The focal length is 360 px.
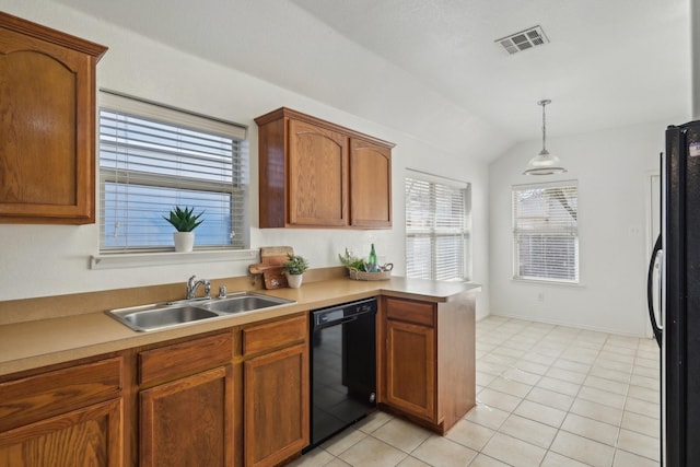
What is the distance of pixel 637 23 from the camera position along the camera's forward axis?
2.41 metres

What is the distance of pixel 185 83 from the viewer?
2.25 m

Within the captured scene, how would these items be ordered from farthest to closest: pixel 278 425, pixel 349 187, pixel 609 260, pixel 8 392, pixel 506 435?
pixel 609 260, pixel 349 187, pixel 506 435, pixel 278 425, pixel 8 392

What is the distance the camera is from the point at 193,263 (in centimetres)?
227

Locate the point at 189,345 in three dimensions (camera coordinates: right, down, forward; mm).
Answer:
(-721, 502, 1625)

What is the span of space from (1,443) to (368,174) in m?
2.61

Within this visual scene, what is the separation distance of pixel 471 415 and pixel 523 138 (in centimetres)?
404

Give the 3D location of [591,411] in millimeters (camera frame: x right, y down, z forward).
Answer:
(1797, 1328, 2691)

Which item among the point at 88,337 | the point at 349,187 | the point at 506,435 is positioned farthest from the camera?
the point at 349,187

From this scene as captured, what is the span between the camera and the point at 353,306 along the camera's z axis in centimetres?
237

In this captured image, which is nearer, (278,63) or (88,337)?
(88,337)

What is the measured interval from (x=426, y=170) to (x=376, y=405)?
2.71 metres

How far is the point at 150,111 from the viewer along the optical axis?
2.13 metres

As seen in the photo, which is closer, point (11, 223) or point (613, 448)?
point (11, 223)

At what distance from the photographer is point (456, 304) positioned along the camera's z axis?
2529mm

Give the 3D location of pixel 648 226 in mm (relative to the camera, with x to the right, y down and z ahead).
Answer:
(3648, -80, 4422)

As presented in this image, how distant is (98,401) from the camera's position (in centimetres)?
137

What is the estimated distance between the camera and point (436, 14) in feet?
7.57

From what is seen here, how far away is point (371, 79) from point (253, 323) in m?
2.20

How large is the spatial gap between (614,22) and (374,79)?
65.9 inches

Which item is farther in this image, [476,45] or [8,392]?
[476,45]

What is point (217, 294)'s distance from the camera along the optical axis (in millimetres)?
2338

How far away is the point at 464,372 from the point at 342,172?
5.77 ft
